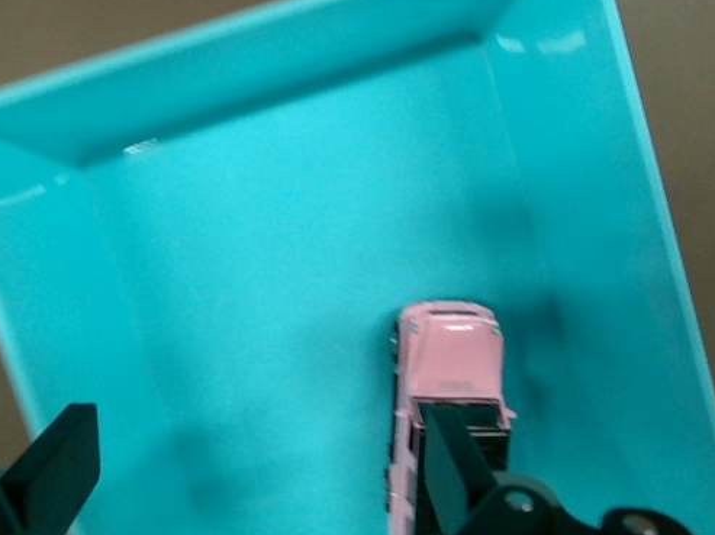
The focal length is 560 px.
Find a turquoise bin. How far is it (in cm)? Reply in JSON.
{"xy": [203, 213], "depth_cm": 29.4}
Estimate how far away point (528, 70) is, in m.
0.252
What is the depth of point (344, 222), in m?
0.295
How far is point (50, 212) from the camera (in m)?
0.252
